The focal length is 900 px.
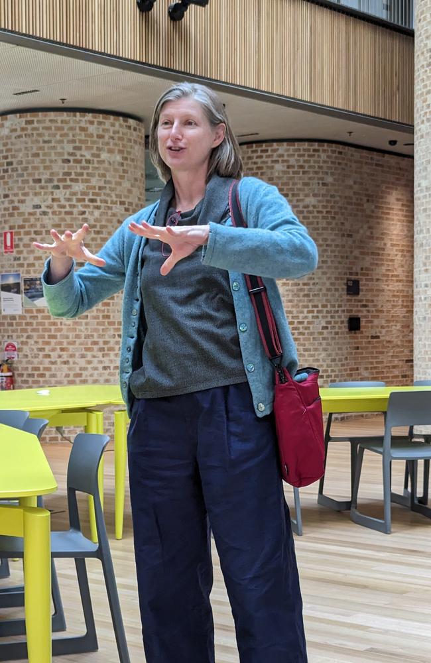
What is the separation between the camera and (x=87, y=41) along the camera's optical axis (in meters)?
7.91

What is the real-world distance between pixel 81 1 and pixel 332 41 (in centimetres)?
359

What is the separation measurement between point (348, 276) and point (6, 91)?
561cm

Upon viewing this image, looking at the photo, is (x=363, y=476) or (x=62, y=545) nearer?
(x=62, y=545)

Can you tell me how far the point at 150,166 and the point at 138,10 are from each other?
3.57 m

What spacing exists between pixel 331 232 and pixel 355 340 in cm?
158

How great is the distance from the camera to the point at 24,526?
7.35 ft

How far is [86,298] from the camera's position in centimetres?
238

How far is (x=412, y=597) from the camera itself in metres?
4.34

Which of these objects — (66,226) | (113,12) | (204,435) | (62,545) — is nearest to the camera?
(204,435)

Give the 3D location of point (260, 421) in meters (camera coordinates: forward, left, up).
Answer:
(2.13, -0.11, -0.21)

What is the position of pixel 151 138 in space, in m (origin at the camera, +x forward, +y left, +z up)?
(2.28, 0.16, 0.49)

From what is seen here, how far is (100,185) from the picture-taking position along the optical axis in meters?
10.2

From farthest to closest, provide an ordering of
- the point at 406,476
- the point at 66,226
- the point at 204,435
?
the point at 66,226, the point at 406,476, the point at 204,435

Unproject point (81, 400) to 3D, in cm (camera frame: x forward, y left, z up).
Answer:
(561, 83, -43)

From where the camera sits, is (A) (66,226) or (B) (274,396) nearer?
(B) (274,396)

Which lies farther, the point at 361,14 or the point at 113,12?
the point at 361,14

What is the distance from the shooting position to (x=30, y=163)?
10094mm

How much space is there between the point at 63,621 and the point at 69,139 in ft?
23.3

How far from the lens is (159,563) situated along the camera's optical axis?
2.20 metres

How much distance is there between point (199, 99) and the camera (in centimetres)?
218

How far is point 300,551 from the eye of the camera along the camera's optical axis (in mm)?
5324

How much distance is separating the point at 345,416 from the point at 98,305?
425 cm
